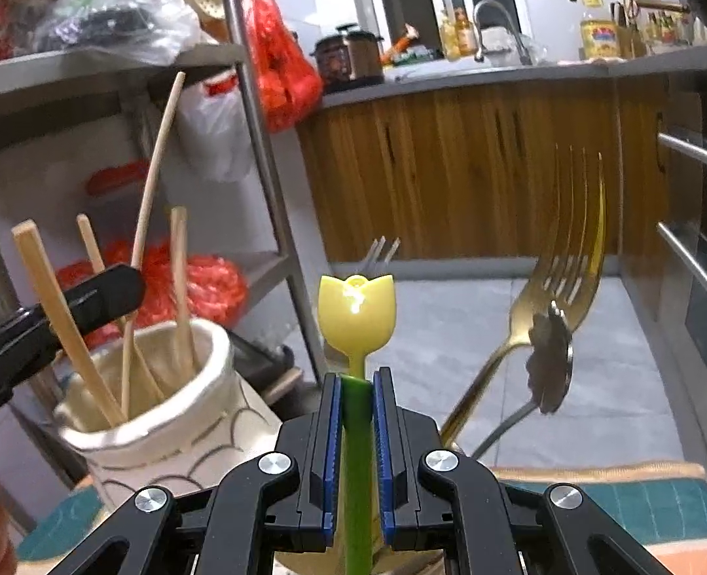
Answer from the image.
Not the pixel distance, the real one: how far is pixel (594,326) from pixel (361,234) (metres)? I get 0.957 m.
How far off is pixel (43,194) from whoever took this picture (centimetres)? Depth: 61.8 cm.
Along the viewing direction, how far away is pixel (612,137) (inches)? 43.0 in, roughly.
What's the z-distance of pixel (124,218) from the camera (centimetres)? The camera is 70.0 cm from pixel (124,218).
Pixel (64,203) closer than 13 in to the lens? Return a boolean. False
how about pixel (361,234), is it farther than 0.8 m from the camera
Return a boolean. True
